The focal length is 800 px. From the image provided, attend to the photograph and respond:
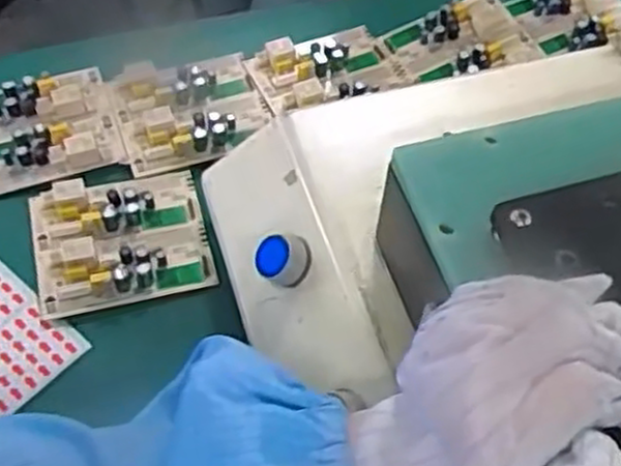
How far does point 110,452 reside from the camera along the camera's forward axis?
33.0cm

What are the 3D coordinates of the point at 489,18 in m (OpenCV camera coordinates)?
(0.143, -0.172, 0.635)

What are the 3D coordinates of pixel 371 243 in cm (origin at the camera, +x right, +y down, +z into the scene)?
(3.4, 0.6, 45.2)

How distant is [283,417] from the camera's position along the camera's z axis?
0.336 meters

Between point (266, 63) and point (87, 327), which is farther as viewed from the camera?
point (266, 63)

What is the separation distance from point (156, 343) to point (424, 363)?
0.228 meters

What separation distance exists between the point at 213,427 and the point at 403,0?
0.442 meters

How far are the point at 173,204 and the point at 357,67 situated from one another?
18.9 cm

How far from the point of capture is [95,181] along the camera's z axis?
555 mm

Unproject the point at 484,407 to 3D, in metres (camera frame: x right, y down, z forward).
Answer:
(0.062, 0.062, 0.283)

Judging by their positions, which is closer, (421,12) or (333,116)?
(333,116)

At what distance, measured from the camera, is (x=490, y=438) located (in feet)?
0.927

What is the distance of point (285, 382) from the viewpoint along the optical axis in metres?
0.358

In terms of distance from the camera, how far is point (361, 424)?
35.4 centimetres

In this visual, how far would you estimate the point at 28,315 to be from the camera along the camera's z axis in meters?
0.499

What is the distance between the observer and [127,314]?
0.506 meters

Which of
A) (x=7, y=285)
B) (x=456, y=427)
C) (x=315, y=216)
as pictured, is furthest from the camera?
(x=7, y=285)

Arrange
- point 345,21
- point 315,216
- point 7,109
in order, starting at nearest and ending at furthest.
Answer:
1. point 315,216
2. point 7,109
3. point 345,21

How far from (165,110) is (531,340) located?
0.360 meters

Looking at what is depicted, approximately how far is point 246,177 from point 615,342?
266 mm

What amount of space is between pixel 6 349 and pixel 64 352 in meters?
0.035

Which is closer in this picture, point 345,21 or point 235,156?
point 235,156

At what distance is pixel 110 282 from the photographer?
501 mm
